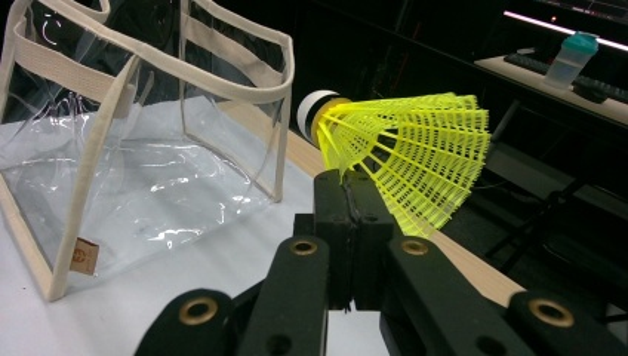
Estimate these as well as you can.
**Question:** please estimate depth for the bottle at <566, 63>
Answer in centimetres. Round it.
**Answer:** About 92 centimetres

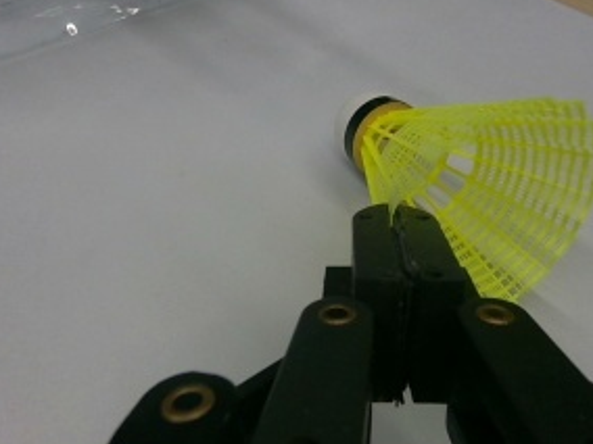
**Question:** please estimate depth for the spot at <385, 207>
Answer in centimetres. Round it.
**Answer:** About 11 centimetres

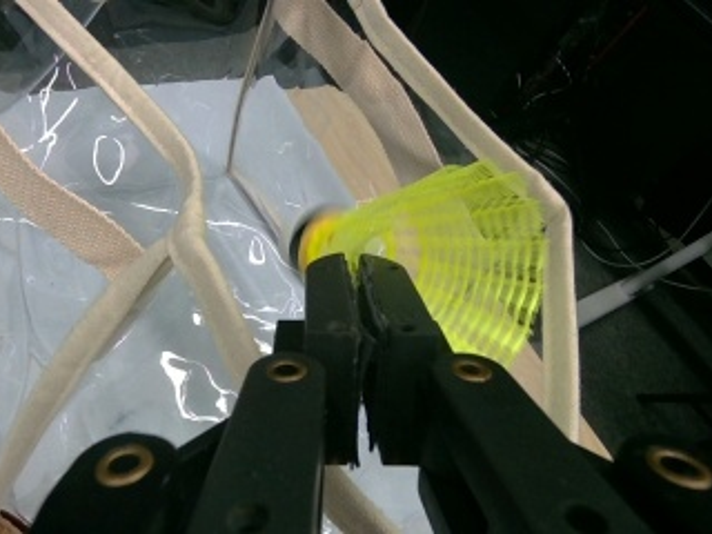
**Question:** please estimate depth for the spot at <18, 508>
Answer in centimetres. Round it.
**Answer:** About 22 centimetres

